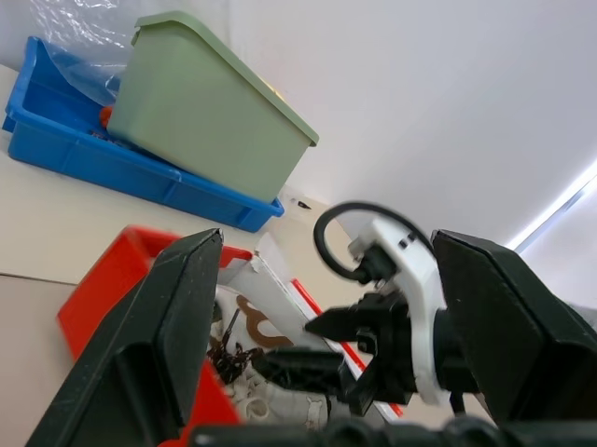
Q1. From this vantage point, how far off is the point at column 265, row 61 (millimeters)? A rough figure will do.
A1. approximately 654 millimetres

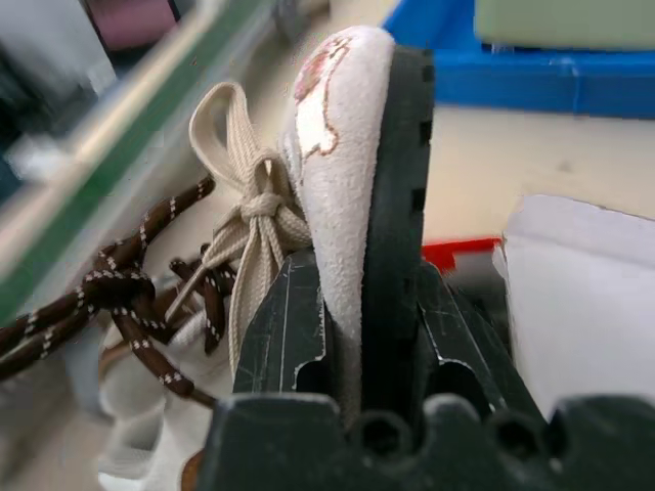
Q2. From this vantage point, how far off is the point at column 341, row 280 (millimeters)? A rough figure will do.
A2. approximately 67 millimetres

